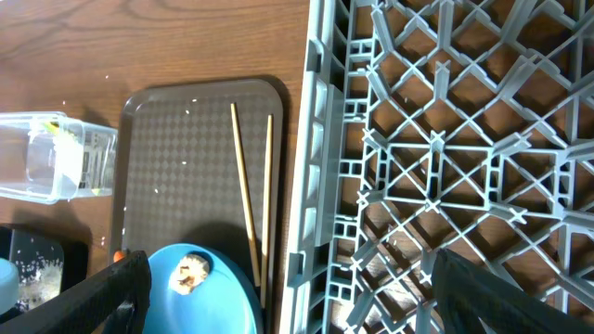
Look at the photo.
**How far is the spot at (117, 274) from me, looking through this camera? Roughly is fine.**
About 0.07 metres

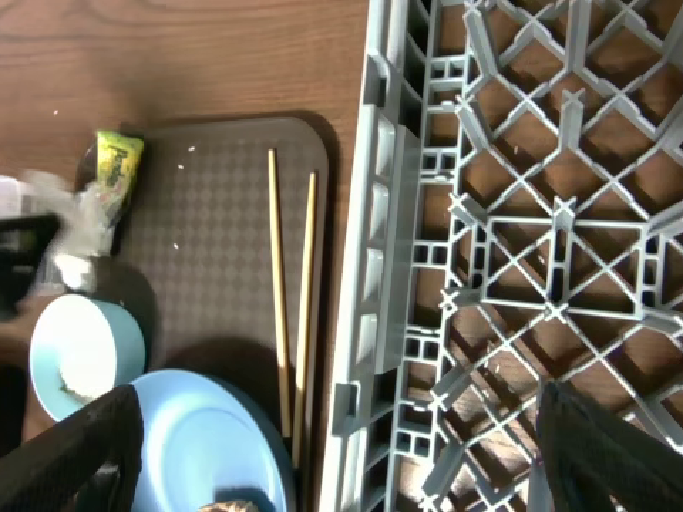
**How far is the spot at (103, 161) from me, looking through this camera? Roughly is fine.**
About 0.45 metres

